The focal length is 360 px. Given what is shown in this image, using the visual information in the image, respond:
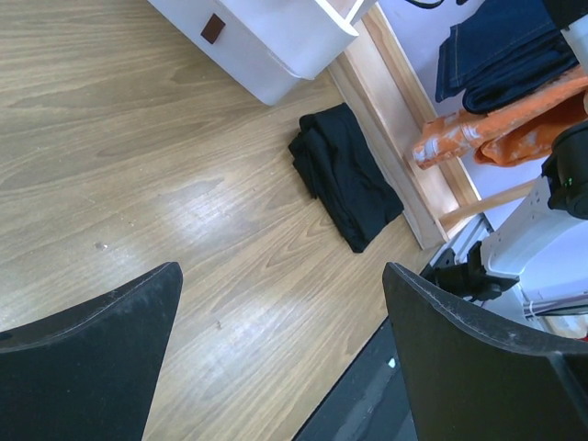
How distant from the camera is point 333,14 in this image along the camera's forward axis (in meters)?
0.342

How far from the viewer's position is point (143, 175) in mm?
417

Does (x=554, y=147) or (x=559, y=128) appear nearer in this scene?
(x=554, y=147)

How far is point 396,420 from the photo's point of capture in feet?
1.740

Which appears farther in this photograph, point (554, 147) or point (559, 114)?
point (559, 114)

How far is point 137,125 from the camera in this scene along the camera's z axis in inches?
17.03

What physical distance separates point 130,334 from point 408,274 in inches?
3.59

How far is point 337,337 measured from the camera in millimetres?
515

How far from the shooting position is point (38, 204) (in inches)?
13.56

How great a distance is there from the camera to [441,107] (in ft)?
2.719

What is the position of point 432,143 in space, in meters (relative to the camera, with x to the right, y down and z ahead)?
(0.234, -0.140, 0.618)

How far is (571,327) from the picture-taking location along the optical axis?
91.9 cm

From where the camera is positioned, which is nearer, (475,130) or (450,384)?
(450,384)

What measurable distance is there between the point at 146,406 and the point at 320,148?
464mm

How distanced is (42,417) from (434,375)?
9.1 centimetres

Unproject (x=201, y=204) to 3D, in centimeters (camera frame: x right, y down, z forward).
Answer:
(-11.9, -2.6, 45.1)

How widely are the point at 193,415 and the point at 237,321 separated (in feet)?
0.357

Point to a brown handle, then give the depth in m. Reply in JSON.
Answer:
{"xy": [213, 28], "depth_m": 0.494}
